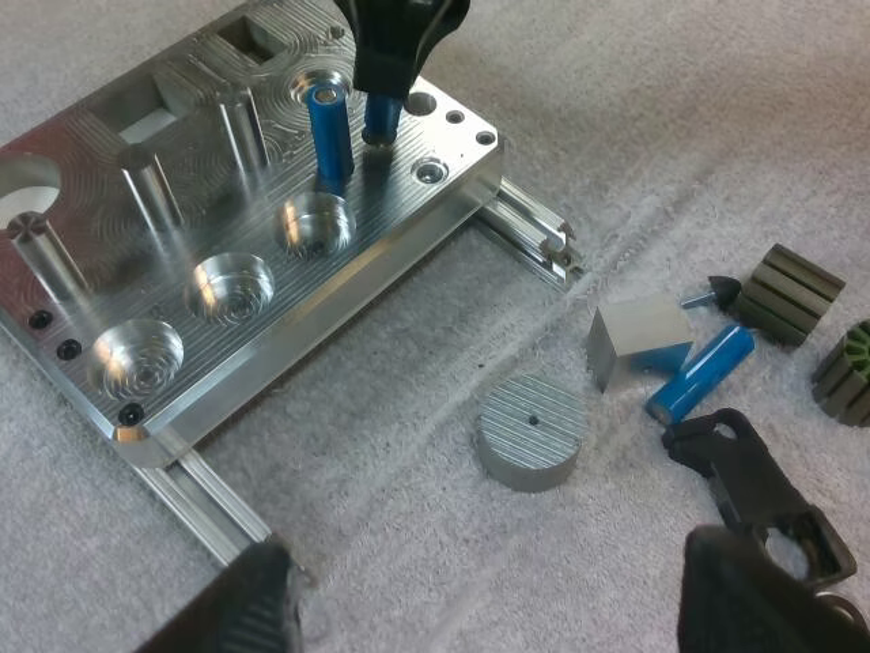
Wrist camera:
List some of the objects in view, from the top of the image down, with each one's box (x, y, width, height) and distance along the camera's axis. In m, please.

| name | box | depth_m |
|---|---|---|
| metal plate with holes | [0, 1, 502, 466] | 0.396 |
| blue cylinder | [307, 84, 46, 97] | 0.381 |
| metal peg | [218, 88, 51, 83] | 0.391 |
| blue cylinder | [363, 95, 39, 51] | 0.411 |
| metal peg | [118, 144, 63, 87] | 0.368 |
| metal peg | [7, 212, 83, 89] | 0.347 |
| black cone tipped bolt | [681, 276, 61, 36] | 0.439 |
| silver metal cube | [587, 294, 106, 98] | 0.399 |
| blue cylinder | [646, 324, 108, 102] | 0.406 |
| metal plate with holes | [477, 375, 110, 117] | 0.382 |
| black plastic bracket | [662, 408, 194, 181] | 0.384 |

